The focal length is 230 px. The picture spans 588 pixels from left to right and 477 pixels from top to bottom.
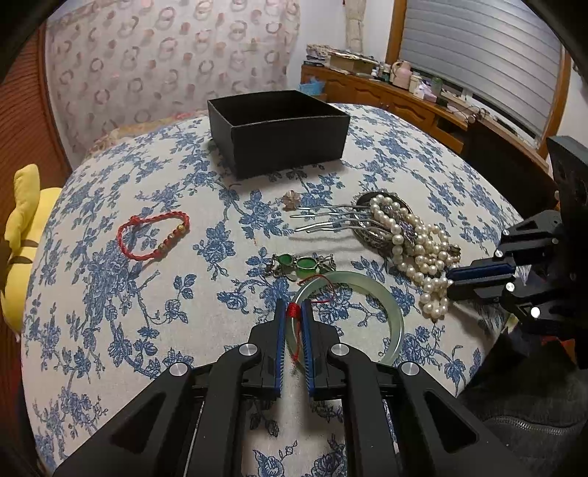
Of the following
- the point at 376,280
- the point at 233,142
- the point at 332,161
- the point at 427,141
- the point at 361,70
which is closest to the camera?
the point at 376,280

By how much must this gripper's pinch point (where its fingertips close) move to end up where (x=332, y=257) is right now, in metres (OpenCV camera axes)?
(0.027, -0.029, 0.029)

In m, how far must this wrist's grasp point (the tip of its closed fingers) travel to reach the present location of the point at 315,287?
0.021

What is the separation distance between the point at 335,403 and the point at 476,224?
0.829 ft

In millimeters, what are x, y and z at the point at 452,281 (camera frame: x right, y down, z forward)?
(117, 23, 135)

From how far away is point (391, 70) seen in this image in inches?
51.25

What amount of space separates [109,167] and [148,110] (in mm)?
1910

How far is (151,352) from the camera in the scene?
0.344ft

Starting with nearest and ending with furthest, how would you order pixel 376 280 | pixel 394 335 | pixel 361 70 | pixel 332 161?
pixel 394 335, pixel 376 280, pixel 332 161, pixel 361 70

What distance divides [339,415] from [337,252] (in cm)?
11.0

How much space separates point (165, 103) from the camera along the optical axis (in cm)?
144.7

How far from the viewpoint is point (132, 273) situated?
0.136m

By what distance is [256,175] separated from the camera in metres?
0.214

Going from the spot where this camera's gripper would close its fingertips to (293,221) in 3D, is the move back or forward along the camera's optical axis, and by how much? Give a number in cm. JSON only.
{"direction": "forward", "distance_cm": 4.9}

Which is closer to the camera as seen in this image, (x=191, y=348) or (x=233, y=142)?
(x=191, y=348)

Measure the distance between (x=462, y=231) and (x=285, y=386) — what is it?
0.228 meters

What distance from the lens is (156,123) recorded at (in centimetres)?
103.5

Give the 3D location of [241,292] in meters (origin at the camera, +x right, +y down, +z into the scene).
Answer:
(-0.032, 0.026, 0.137)

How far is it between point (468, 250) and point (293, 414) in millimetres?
212

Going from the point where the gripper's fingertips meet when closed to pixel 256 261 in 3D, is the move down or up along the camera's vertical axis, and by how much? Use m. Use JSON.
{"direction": "up", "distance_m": 0.027}

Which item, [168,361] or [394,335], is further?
[394,335]

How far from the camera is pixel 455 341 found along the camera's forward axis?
0.395 feet

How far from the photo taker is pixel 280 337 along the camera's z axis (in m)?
0.089

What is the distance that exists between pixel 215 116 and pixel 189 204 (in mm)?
106

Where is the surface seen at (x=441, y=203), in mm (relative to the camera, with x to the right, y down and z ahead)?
(170, -54, 217)

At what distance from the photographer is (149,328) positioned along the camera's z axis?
0.374 ft

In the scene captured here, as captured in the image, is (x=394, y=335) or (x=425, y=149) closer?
(x=394, y=335)
